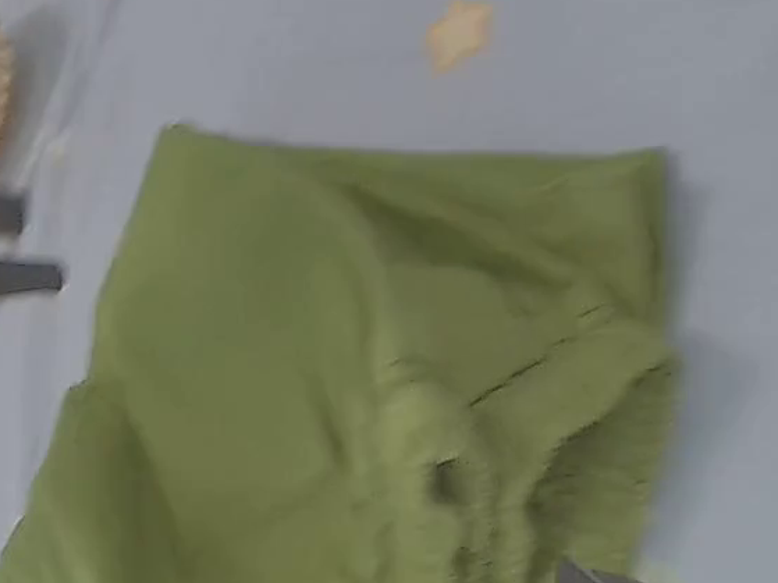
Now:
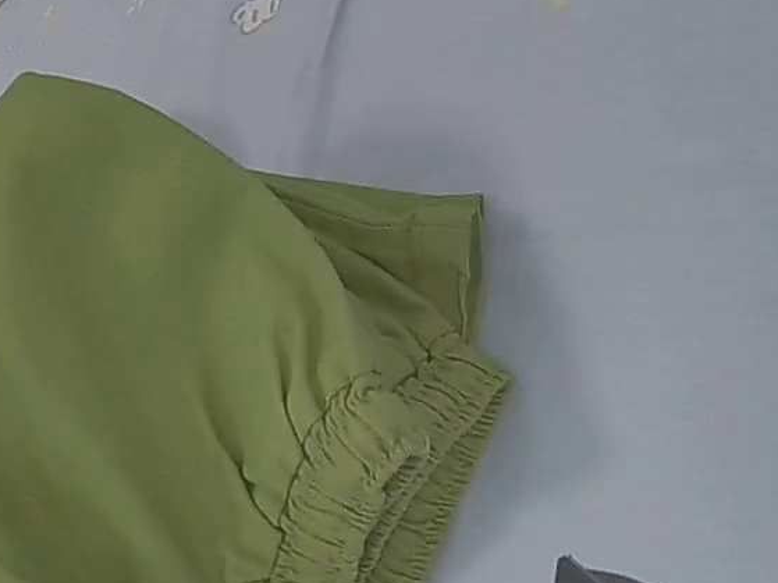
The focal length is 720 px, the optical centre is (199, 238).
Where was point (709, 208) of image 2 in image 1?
[270, 62]
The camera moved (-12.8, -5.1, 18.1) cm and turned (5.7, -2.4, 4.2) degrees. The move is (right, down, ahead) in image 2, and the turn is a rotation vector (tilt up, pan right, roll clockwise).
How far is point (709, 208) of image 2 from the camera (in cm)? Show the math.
Same point in image 1: (270, 62)
Lens distortion: too large to triangulate
Estimated depth ~ 22.0 cm
